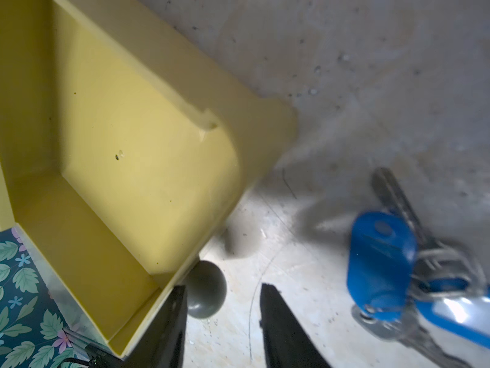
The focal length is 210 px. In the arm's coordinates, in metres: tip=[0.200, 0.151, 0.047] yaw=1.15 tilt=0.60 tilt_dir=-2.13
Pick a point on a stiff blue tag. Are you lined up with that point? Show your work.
Stiff blue tag: at (378, 258)
Going straight down, the gripper lands at: (255, 246)
Error right in the image ≈ 0.056 m
Error up in the image ≈ 0.021 m, ignoring height (the point only appears below the landing spot because of the viewpoint)
Image right, in the arm's axes = (cos(yaw), sin(yaw)) = (cos(1.15), sin(1.15)) = (0.408, 0.913)
Image up, in the arm's axes = (-sin(yaw), cos(yaw)) = (-0.913, 0.408)
Move = error right × image right + error up × image up = 0.056 × (0.408, 0.913) + 0.021 × (-0.913, 0.408) = (0.004, 0.060) m
Target = tip + move = (0.200, 0.151) + (0.004, 0.060) = (0.204, 0.211) m
Distance to move = √(0.004² + 0.060²) = 0.060 m
Lined up (within 0.02 m)? 0.060 ≥ 0.02, so no
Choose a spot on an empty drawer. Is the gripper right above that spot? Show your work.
Empty drawer: at (137, 159)
Going straight down, the gripper lands at: (255, 246)
Error right in the image ≈ -0.087 m
Error up in the image ≈ 0.040 m
Image right, in the arm's axes = (cos(yaw), sin(yaw)) = (cos(1.15), sin(1.15)) = (0.408, 0.913)
Image up, in the arm's axes = (-sin(yaw), cos(yaw)) = (-0.913, 0.408)
Move = error right × image right + error up × image up = -0.087 × (0.408, 0.913) + 0.040 × (-0.913, 0.408) = (-0.072, -0.063) m
Target = tip + move = (0.200, 0.151) + (-0.072, -0.063) = (0.128, 0.088) m
Distance to move = √((-0.072)² + (-0.063)²) = 0.096 m
Lined up (within 0.02 m)? 0.096 ≥ 0.02, so no
